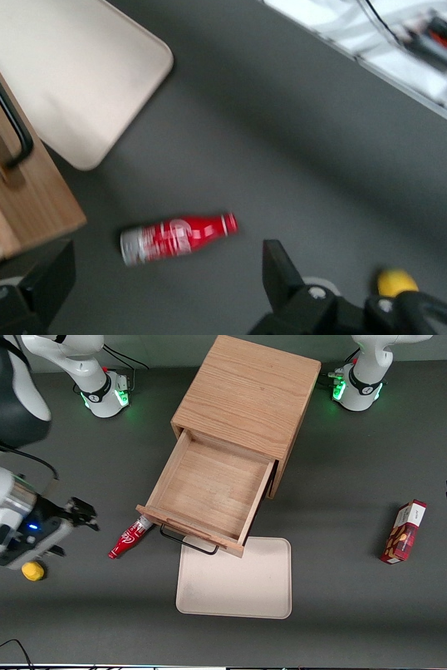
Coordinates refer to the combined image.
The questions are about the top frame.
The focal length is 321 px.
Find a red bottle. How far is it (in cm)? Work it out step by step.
Location: (177, 236)
Edges: (121, 249), (237, 224)
Span in the image = sqrt((237 - 121)^2 + (249 - 224)^2) = 119 px
True span ≈ 19.1 cm
Distance from the camera = focal length * true span / span in the image = 321 * 19.1 / 119 = 51.5 cm
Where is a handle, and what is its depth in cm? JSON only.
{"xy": [0, 92], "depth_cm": 28.4}
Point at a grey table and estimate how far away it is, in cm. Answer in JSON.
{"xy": [290, 153], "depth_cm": 53.4}
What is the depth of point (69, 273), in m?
0.136
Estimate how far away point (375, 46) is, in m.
0.528
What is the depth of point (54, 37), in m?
0.580
